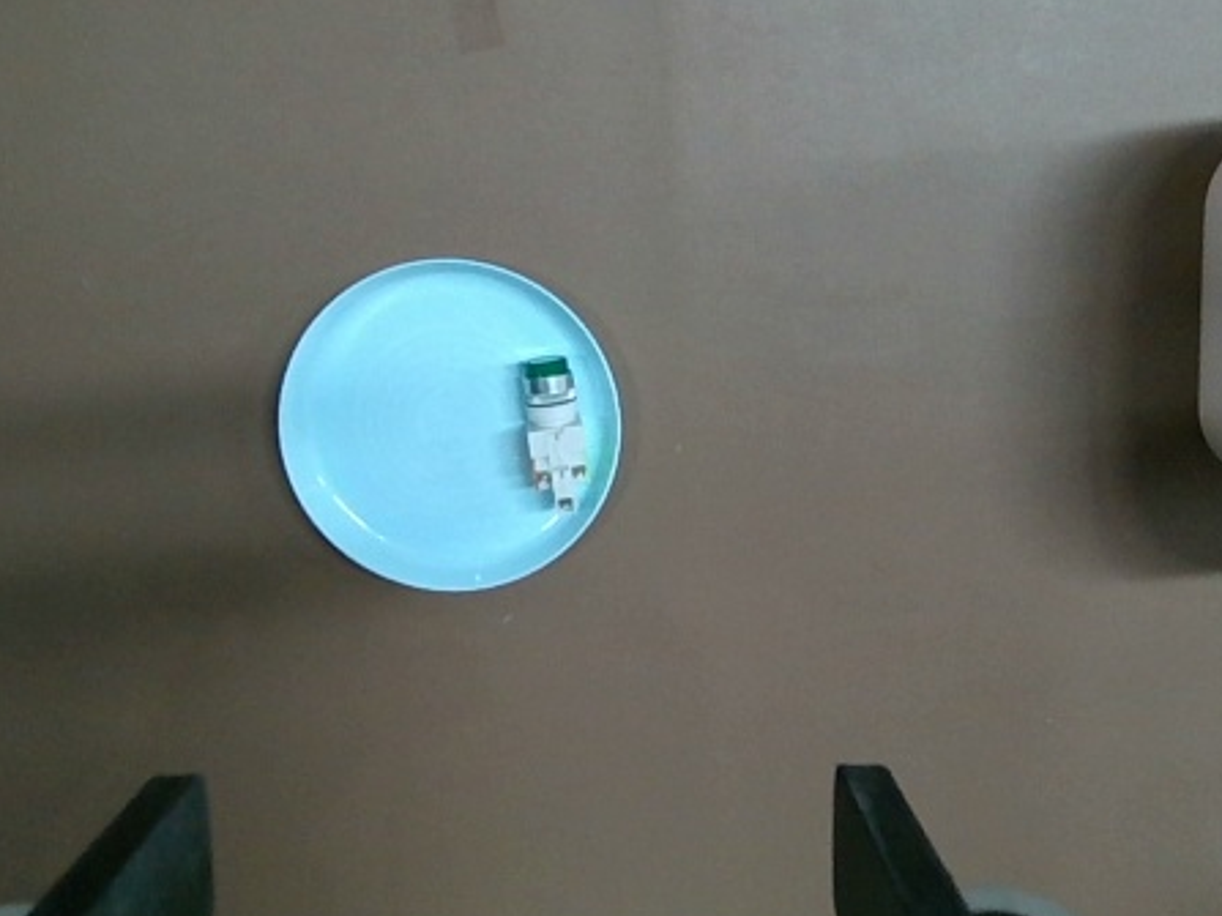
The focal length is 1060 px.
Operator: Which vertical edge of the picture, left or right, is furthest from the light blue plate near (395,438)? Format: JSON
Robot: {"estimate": "right"}
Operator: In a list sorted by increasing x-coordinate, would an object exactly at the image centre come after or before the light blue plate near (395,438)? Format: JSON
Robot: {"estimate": "after"}
